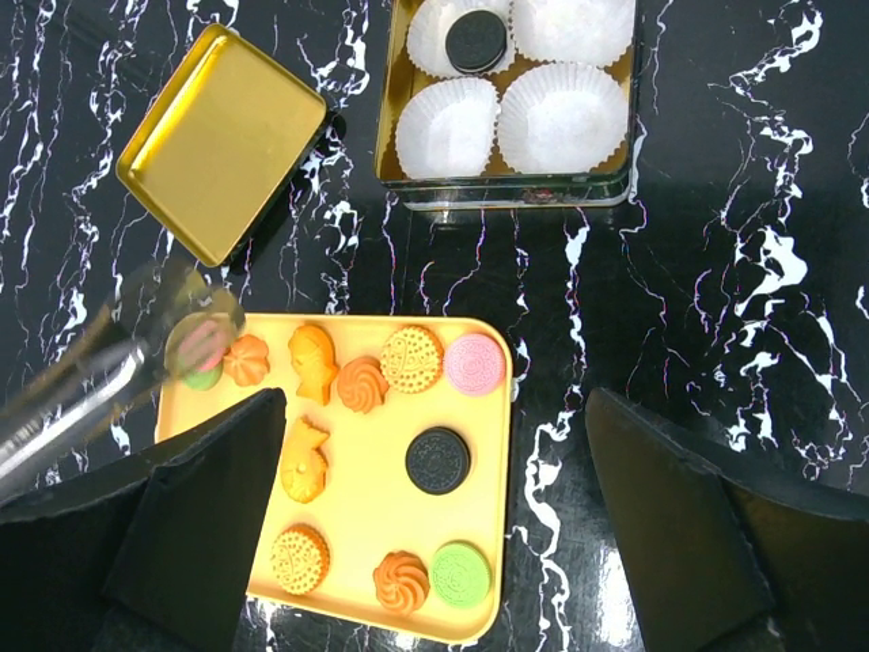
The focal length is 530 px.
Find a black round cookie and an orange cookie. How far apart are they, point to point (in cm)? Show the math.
Black round cookie: pixel (439, 455), depth: about 37.0 cm
Orange cookie: pixel (300, 550), depth: about 39.9 cm
Gap across the image: about 13.1 cm
Depth gap = 39.9 - 37.0 = 2.9 cm
Distance = sqrt(gap across the image^2 + depth gap^2) = sqrt(13.1^2 + 2.9^2) = 13.4 cm
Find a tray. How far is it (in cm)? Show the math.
Location: (370, 512)
Edges: (326, 613), (336, 315)
Span in the image = sqrt((336 - 326)^2 + (613 - 315)^2) = 298 px
Real span: about 22.2 cm
Depth = focal length * real span / span in the image = 530 * 22.2 / 298 = 39.5 cm
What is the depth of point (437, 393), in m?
0.387
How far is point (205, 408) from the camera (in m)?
0.457
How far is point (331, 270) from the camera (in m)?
0.432
